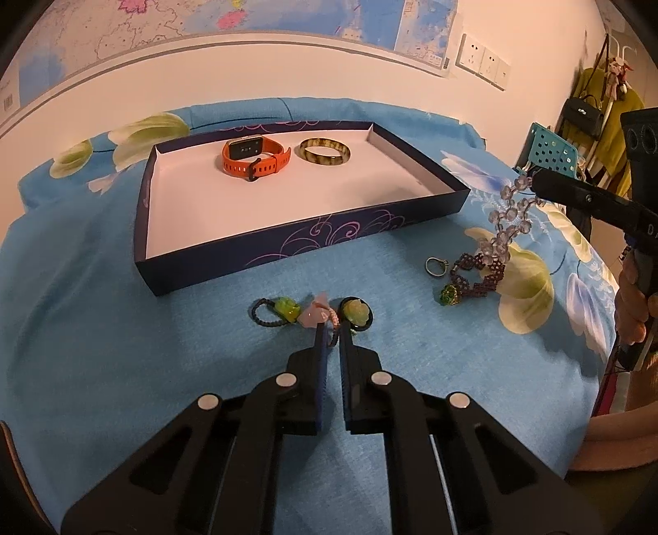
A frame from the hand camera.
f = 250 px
For this photo, is the surface at (306, 245) or the surface at (196, 95) closer to the camera?
Answer:
surface at (306, 245)
Let me check the distance from the surface at (526, 303) to the surface at (196, 95). In cm, please. Just the number.
Answer:
46.1
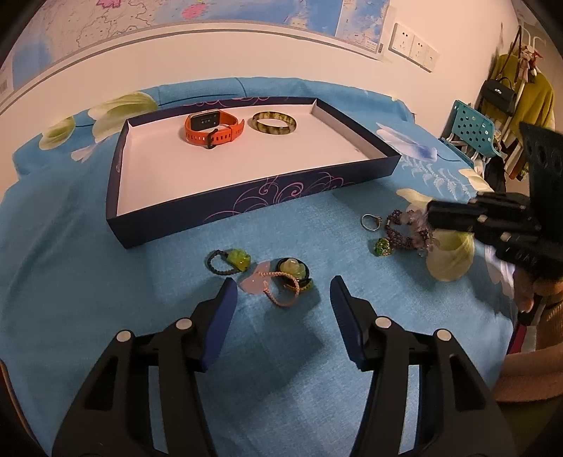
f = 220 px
For this photo, is the surface at (248, 88) or the surface at (426, 237) closer to the camera?
Answer:
surface at (426, 237)
Let me check the distance from the surface at (154, 200) to the surface at (426, 237). In cm, please. Just the number.
Answer:
24.1
